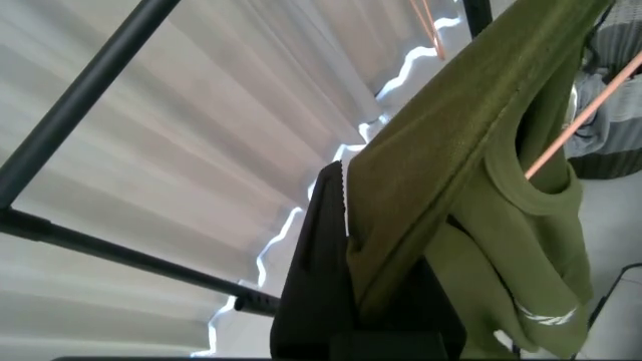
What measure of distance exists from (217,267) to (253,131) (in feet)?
1.988

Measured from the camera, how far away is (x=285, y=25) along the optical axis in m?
1.139

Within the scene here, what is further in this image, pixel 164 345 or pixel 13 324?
pixel 164 345

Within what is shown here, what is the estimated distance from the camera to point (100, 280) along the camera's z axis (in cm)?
111.5

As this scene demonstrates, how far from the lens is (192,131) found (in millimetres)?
1098

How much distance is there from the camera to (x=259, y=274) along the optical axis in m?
1.531

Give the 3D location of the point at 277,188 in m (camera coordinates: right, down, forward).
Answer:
(-0.192, 0.028, 1.428)

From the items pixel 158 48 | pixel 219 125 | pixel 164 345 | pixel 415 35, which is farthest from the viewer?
pixel 415 35

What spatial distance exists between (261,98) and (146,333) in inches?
41.29

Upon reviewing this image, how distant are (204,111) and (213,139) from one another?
0.340 feet

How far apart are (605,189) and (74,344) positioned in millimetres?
1819

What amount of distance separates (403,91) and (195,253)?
1.205 meters

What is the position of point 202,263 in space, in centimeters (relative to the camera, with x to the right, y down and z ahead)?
(-49.9, 34.2, 135.2)

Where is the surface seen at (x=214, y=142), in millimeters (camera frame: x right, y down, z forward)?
(-386, -140, 1166)

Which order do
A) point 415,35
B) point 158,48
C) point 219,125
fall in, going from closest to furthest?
point 158,48 < point 219,125 < point 415,35

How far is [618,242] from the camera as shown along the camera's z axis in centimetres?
92.1

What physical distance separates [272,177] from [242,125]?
0.270 m

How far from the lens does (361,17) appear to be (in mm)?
1355

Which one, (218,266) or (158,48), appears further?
(218,266)

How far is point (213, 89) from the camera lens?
1.100m

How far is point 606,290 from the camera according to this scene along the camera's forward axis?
887mm

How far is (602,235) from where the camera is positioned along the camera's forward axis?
3.102 ft

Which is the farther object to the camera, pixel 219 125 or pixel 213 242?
pixel 213 242
